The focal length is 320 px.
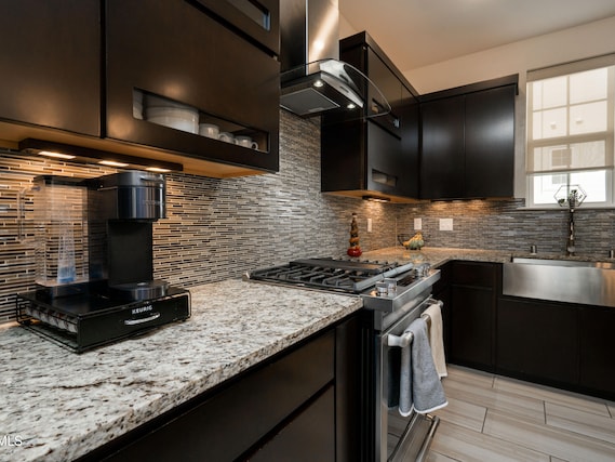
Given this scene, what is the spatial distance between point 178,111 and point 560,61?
3348 millimetres

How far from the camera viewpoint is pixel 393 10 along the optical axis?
2.43 metres

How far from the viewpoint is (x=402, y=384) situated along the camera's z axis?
1.29 metres

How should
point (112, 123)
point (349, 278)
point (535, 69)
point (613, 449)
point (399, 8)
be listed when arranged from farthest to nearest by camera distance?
point (535, 69), point (399, 8), point (613, 449), point (349, 278), point (112, 123)

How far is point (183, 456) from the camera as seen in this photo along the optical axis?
0.57 m

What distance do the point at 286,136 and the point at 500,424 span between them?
210cm

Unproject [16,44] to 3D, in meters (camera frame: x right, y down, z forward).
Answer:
(-0.55, -0.35, 0.58)

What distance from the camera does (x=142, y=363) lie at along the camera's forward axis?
0.63 meters

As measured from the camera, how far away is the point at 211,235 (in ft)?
4.74

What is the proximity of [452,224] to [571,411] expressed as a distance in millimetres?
1707

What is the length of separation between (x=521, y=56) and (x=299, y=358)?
342 centimetres

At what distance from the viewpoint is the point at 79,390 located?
52 cm

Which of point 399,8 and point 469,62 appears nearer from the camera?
point 399,8

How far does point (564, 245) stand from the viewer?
9.10 ft

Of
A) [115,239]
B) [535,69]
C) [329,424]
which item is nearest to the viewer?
[115,239]

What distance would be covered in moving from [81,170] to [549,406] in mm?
2877

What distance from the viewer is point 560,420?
6.51ft

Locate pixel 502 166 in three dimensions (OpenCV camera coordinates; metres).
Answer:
(1.61, -0.54, 2.74)

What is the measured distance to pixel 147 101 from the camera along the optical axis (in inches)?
32.4

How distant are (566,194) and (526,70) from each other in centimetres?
115

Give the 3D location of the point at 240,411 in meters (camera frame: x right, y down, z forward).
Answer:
(-0.15, 0.39, 0.69)

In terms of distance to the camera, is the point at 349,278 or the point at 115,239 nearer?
the point at 115,239
